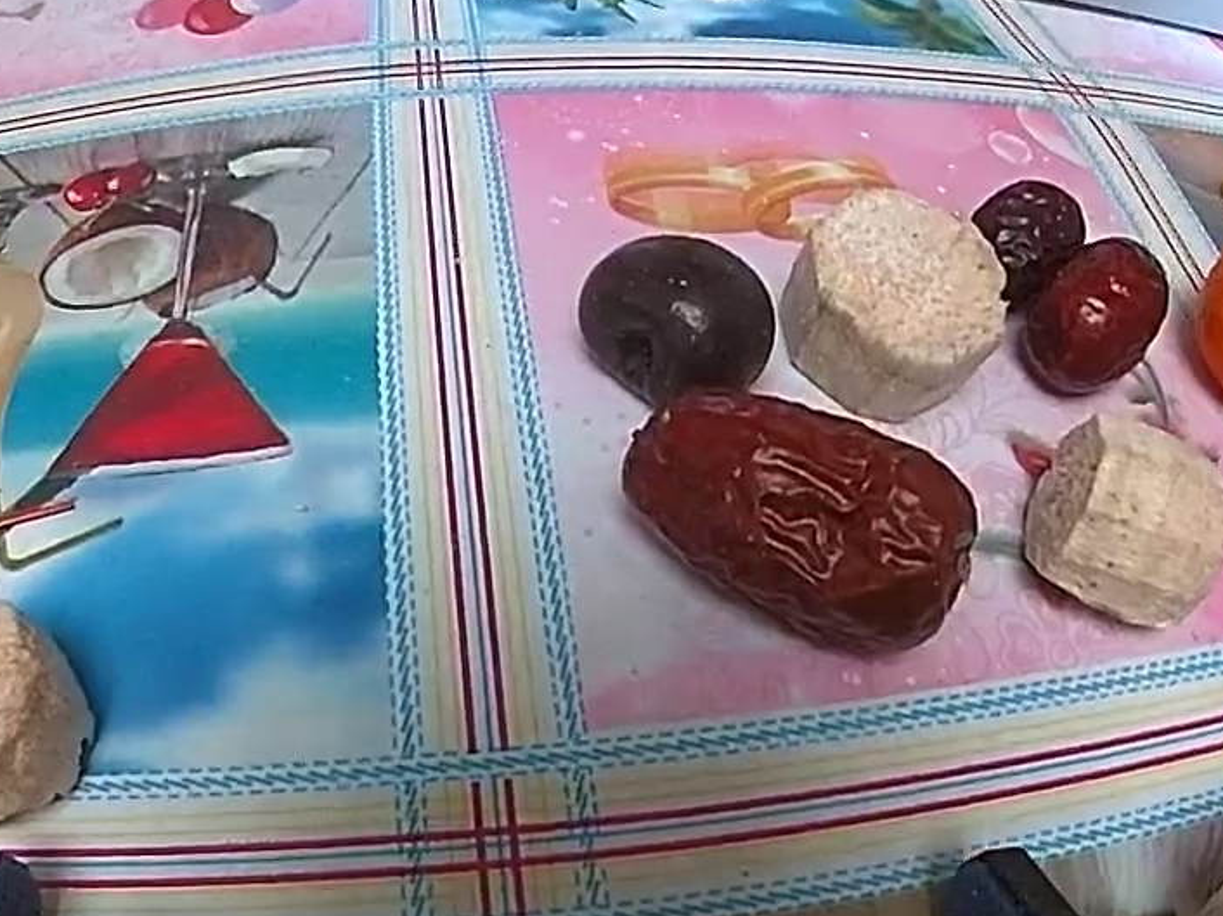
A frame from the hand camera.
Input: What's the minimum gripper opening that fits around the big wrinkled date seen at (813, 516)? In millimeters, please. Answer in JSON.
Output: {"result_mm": 24}
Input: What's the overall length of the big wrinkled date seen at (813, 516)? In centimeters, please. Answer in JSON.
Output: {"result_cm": 4.3}
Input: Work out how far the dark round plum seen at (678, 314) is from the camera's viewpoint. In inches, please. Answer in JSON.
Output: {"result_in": 5.4}
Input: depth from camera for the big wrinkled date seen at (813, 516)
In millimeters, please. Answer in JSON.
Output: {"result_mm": 117}
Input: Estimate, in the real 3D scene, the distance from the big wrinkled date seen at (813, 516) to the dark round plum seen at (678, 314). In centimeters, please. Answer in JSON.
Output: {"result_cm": 3.7}
